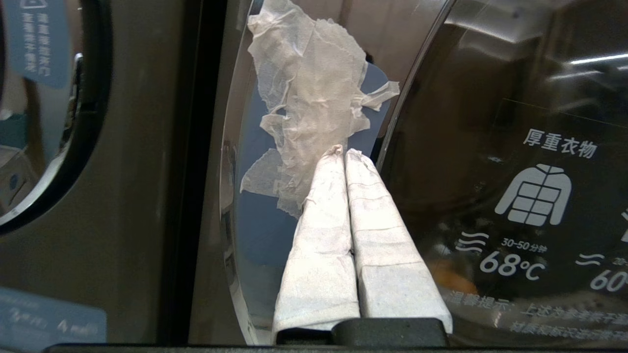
point x=18, y=322 depth (from camera) ... 380 millimeters
point x=80, y=338 distance from lens ... 377 millimeters
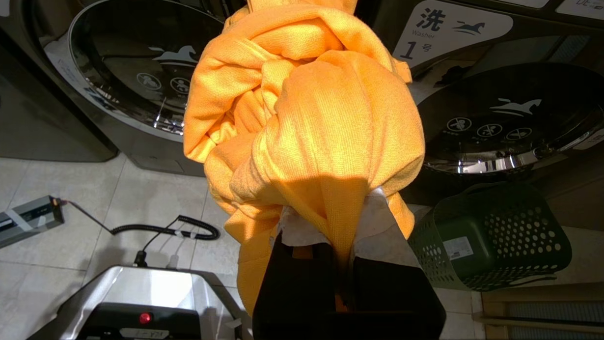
point x=517, y=308 depth (from camera) ... 967 millimeters
point x=470, y=283 distance from lens ... 1042 millimeters
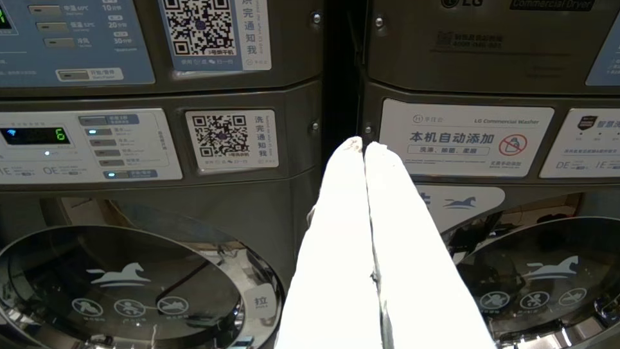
point x=425, y=3 depth (from camera) ... 390 millimeters
point x=65, y=211 distance from lens ... 578 millimeters
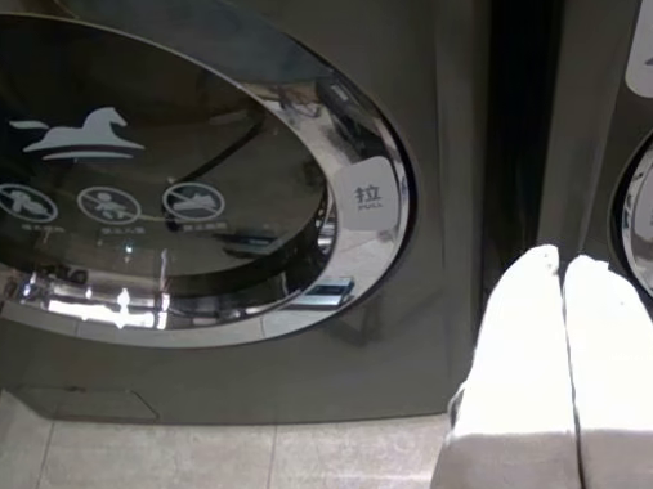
point x=307, y=315 depth (from camera) ... 928 millimeters
point x=130, y=442 distance from lens ... 1274 millimeters
